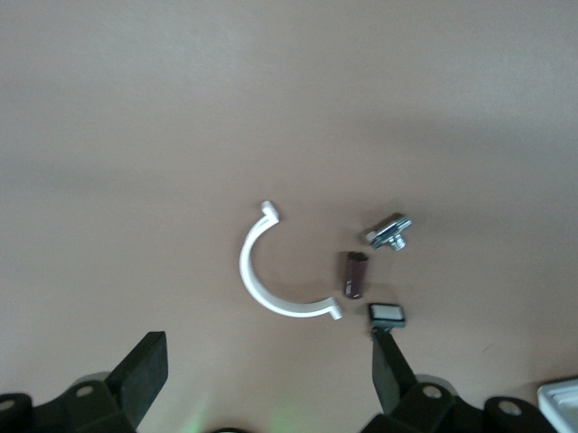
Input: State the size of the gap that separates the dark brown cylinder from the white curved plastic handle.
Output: 17 mm.
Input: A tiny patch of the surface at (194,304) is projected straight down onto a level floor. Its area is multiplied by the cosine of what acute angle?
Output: 0 deg.
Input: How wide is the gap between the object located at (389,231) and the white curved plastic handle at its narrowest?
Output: 89 mm.
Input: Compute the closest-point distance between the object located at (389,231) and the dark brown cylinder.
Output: 16 mm.
